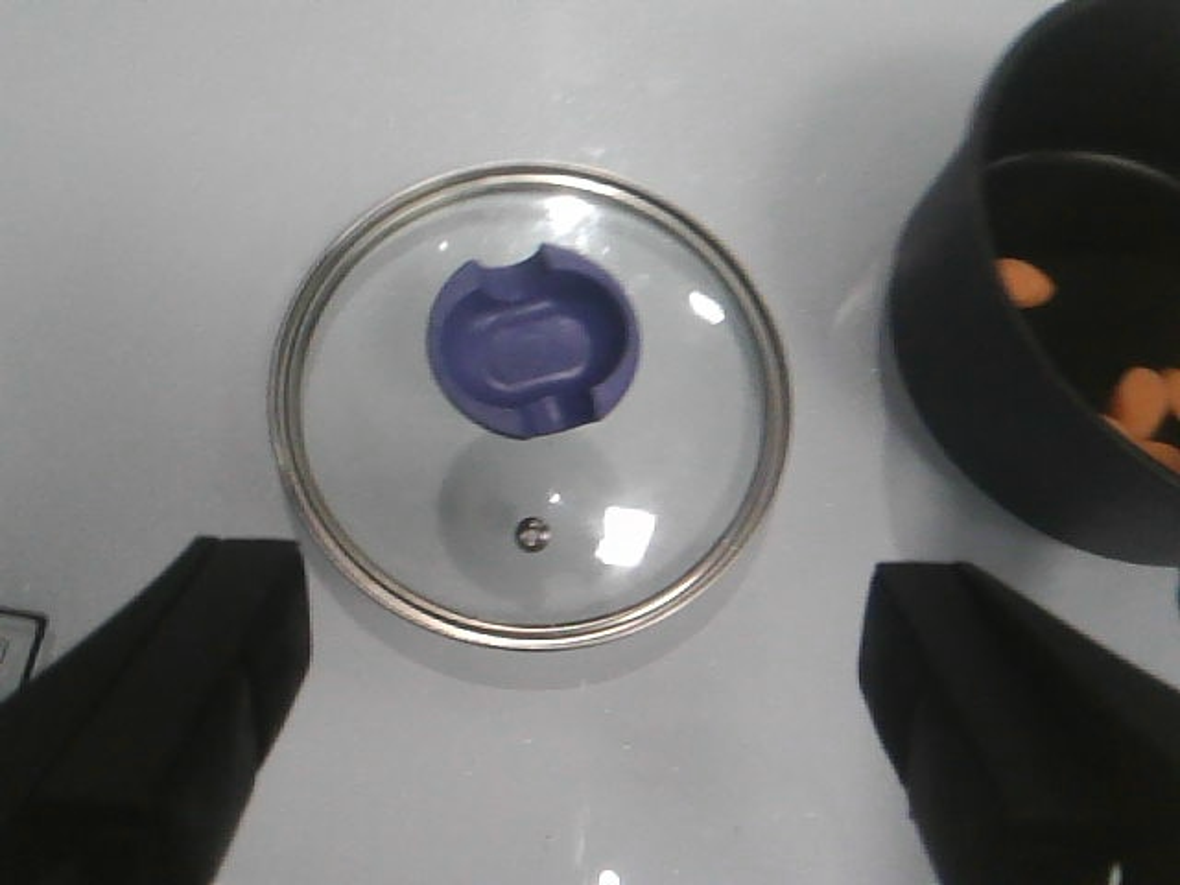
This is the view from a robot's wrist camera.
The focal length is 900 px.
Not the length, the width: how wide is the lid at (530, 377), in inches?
6.7

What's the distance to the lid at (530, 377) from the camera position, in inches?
10.2

